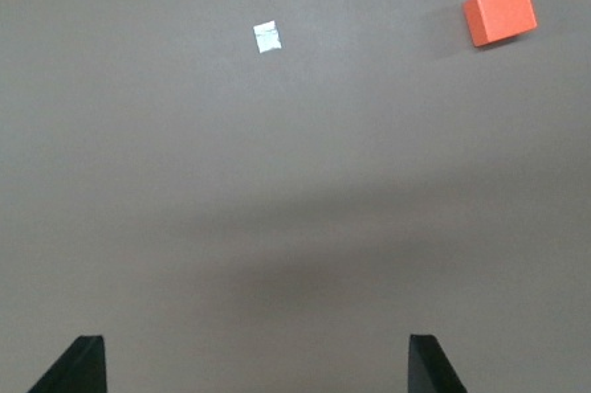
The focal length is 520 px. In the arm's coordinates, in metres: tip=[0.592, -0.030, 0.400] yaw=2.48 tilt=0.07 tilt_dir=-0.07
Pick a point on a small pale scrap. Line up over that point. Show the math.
Small pale scrap: at (267, 39)
Going straight down, the gripper lands at: (303, 161)
Offset right in the picture ≈ -0.038 m
Offset up in the picture ≈ 0.134 m
Picture right, in the arm's axes = (cos(yaw), sin(yaw)) = (cos(2.48), sin(2.48)) = (-0.789, 0.614)
Picture up, in the arm's axes = (-sin(yaw), cos(yaw)) = (-0.614, -0.789)
Move = offset right × picture right + offset up × picture up = -0.038 × (-0.789, 0.614) + 0.134 × (-0.614, -0.789) = (-0.052, -0.129) m
Goal = tip + move = (0.592, -0.030) + (-0.052, -0.129) = (0.540, -0.159) m
Distance to move = √((-0.052)² + (-0.129)²) = 0.139 m
Already lined up (within 0.02 m)? 0.139 ≥ 0.02, so no
